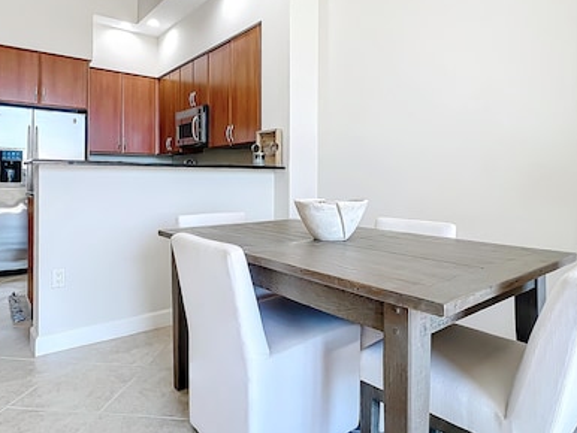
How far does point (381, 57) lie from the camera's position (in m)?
2.73

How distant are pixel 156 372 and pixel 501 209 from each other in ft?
6.59

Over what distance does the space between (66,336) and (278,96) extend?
2.20 metres

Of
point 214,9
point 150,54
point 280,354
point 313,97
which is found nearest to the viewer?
point 280,354

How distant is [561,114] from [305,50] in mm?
1903

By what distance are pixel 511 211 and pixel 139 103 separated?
4.65 m

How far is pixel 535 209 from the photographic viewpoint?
81.6 inches

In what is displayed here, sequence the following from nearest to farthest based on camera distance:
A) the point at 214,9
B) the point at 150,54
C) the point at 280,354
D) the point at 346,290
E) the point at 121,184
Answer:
the point at 346,290 → the point at 280,354 → the point at 121,184 → the point at 214,9 → the point at 150,54

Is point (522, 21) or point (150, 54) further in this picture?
point (150, 54)

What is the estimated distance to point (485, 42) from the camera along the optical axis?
217 centimetres

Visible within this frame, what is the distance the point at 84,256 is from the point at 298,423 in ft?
5.52

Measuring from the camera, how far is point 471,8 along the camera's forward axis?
2206mm

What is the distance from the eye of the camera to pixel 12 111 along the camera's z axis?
165 inches

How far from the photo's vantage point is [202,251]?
1.31 metres

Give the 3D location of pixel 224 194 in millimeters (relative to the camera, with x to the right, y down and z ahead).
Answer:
(-475, -178, 3070)

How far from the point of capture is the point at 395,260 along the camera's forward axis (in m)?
1.27

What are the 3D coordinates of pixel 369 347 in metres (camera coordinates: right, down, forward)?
(0.25, 0.40, 1.34)

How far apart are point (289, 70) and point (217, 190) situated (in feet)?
3.56

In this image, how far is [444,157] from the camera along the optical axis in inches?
96.3

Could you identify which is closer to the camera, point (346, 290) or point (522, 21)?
point (346, 290)

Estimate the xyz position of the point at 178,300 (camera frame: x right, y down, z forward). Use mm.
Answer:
(-508, 377, 1956)

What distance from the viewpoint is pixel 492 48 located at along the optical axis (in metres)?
2.14

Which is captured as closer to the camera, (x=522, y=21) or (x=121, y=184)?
(x=522, y=21)
